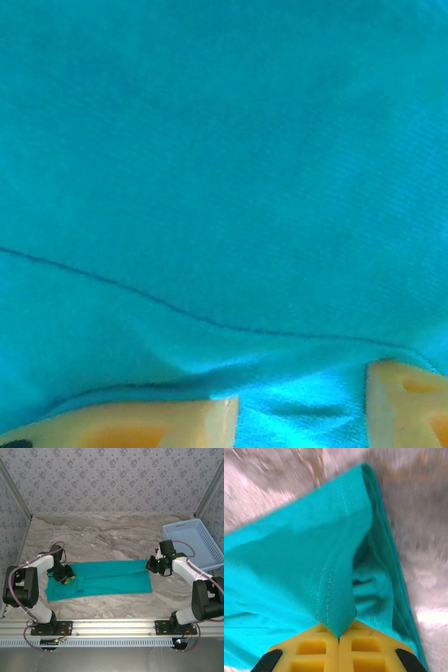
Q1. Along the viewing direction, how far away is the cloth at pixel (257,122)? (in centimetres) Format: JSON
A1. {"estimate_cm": 6.4}

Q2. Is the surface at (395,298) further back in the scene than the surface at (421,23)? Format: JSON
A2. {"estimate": true}

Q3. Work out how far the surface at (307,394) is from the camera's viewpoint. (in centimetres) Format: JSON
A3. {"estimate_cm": 8.8}

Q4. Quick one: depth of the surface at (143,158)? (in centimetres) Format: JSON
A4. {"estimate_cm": 6.6}

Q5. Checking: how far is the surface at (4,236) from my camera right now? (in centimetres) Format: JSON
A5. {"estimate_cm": 7.2}

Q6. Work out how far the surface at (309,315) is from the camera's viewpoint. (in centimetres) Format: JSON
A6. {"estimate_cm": 7.8}

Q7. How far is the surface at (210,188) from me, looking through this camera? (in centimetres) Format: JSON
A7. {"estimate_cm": 6.9}

